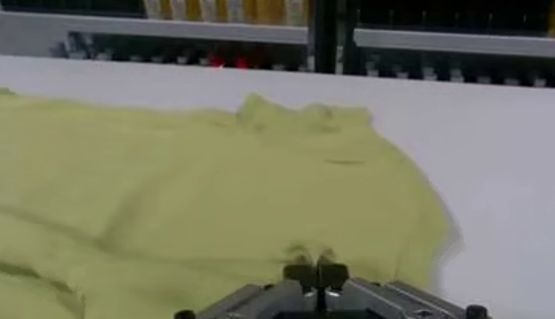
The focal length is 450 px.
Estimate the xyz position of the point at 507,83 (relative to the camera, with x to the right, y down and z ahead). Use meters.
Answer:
(0.604, -0.199, 1.135)

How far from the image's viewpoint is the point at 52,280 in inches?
11.29

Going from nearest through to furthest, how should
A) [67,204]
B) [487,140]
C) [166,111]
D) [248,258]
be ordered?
1. [248,258]
2. [67,204]
3. [487,140]
4. [166,111]

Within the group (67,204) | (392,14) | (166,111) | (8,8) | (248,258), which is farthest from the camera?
(8,8)

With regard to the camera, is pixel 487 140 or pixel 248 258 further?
pixel 487 140

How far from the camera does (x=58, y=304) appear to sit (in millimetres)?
270

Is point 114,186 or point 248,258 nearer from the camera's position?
point 248,258

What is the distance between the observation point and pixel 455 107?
1.600ft

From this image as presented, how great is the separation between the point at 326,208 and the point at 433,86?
0.934 feet

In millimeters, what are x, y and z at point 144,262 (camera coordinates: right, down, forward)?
(-88, 68, 298)

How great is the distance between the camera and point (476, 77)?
1158mm

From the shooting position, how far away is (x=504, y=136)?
430 millimetres

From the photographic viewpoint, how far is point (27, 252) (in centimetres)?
31.2

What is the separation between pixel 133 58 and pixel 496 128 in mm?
1168

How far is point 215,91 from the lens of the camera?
21.41 inches

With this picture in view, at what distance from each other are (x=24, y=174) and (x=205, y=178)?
16.0cm

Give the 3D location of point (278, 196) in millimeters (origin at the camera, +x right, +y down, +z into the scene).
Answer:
(1, 30, 357)

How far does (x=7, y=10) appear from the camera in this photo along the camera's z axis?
1247 mm

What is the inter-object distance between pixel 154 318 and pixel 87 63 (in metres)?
0.490

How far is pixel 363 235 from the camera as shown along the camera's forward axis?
0.311 m

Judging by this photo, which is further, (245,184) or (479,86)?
(479,86)

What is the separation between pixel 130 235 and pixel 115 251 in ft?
0.057

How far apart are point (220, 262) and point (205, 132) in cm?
18.9
